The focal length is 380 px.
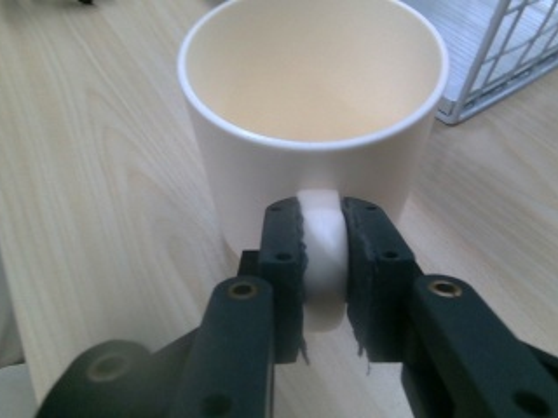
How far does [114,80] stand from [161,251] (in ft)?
0.462

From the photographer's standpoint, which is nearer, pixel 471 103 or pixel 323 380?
pixel 323 380

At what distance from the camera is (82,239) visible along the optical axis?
0.618 ft

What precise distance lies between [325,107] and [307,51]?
0.099 feet

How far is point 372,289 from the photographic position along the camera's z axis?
0.074 metres

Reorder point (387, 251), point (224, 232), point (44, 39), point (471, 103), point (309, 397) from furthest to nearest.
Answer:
point (44, 39)
point (471, 103)
point (224, 232)
point (309, 397)
point (387, 251)

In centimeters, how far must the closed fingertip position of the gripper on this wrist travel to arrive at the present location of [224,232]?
7.7

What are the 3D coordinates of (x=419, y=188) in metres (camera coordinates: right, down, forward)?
(0.073, -0.010, 0.195)

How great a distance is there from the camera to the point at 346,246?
88mm

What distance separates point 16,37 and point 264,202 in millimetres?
292

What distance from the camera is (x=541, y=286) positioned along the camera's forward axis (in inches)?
6.40

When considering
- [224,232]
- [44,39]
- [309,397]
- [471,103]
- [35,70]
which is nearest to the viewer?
[309,397]

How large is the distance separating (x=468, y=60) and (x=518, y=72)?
30 mm

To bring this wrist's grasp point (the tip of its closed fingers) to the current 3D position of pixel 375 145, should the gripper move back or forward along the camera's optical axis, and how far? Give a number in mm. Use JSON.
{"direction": "back", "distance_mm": 17}

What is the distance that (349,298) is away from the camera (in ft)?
0.289

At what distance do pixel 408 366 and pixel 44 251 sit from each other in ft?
0.586

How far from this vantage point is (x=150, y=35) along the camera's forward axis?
11.26 inches

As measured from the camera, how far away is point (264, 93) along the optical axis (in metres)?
0.183

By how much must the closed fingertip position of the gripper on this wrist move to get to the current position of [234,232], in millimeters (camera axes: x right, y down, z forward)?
(-30, 4, 52)

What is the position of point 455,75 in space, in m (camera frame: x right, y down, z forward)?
(0.104, -0.078, 0.219)

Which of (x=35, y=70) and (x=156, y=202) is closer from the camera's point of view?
(x=156, y=202)

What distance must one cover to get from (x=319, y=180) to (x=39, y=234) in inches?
6.29

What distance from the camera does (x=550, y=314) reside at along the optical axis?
156 millimetres

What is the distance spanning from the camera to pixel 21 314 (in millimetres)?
168

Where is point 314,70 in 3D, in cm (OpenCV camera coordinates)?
(1.7, -6.7, 18.1)

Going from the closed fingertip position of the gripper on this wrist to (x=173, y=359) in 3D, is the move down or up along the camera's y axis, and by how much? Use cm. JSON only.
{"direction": "down", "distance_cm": 1.9}

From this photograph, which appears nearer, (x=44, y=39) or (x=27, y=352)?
(x=27, y=352)
